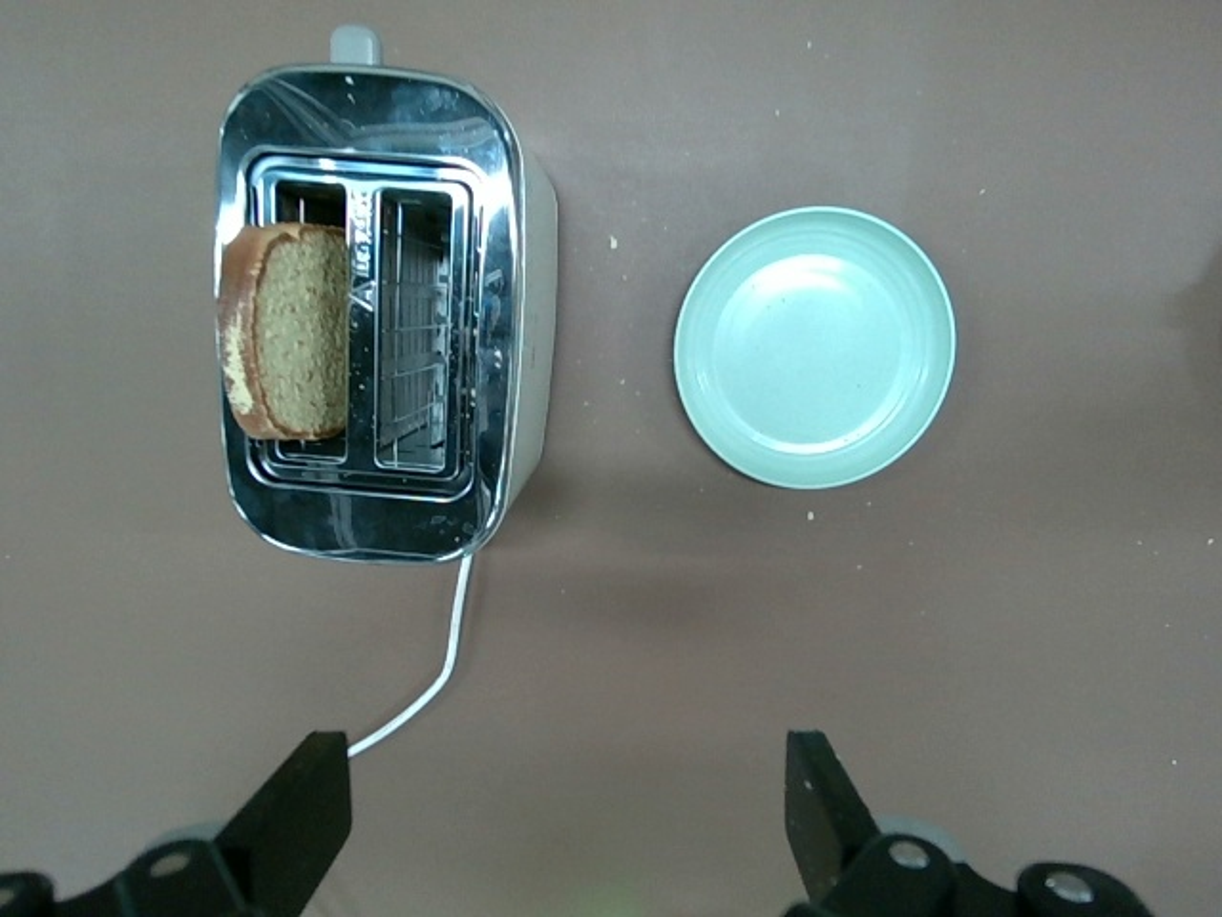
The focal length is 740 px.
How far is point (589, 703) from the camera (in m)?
0.61
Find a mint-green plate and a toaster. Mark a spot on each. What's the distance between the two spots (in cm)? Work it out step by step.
Mint-green plate: at (816, 344), depth ≈ 53.9 cm
Toaster: at (375, 115), depth ≈ 34.6 cm
Offset across the image ≈ 27.0 cm
Depth offset = 53.9 - 34.6 = 19.3 cm
Straight-line distance = √(offset across the image² + depth offset²) = √(27.0² + 19.3²) = 33.2 cm
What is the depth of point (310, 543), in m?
0.39
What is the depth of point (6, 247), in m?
0.54
